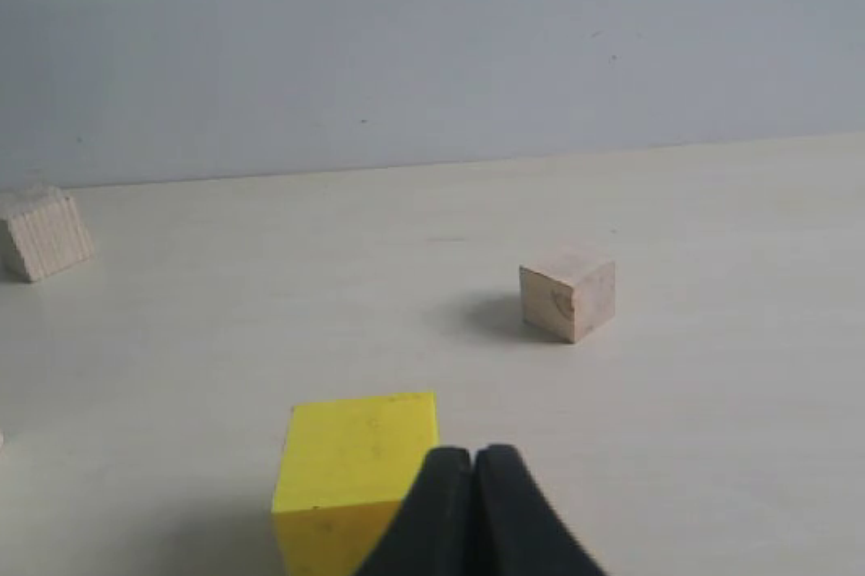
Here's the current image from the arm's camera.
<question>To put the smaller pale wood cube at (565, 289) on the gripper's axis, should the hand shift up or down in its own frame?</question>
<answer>Down</answer>
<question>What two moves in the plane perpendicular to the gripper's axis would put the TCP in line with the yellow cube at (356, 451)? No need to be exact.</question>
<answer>0.04 metres to the left and 0.10 metres down</answer>
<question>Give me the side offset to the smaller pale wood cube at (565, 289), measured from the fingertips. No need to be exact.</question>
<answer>0.06 metres to the right</answer>
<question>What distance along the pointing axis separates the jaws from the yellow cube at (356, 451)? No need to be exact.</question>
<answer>About 0.17 metres</answer>
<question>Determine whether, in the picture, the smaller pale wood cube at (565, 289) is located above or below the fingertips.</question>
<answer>Above</answer>
